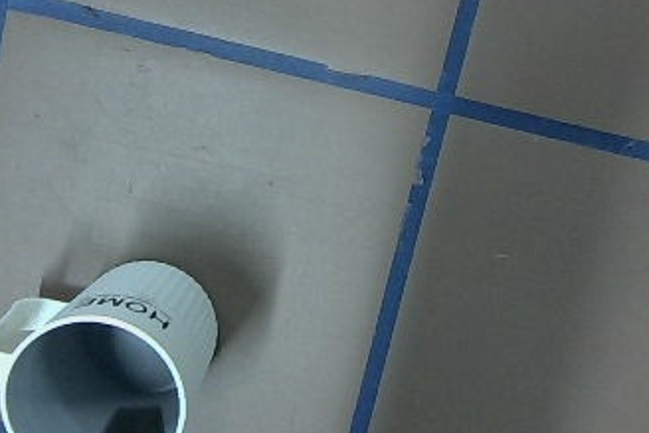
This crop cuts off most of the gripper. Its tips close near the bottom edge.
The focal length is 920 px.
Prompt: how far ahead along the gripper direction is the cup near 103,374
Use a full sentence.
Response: Along the tool axis, the cup near 103,374 sits beyond the tool tip by 0.330 meters.

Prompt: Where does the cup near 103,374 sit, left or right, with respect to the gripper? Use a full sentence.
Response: The side of the gripper that the cup near 103,374 is on is the left.

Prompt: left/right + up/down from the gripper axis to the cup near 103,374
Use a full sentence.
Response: To line the gripper up with the cup near 103,374 in its own frame, it should move 0.158 meters to the left and 0.130 meters down.

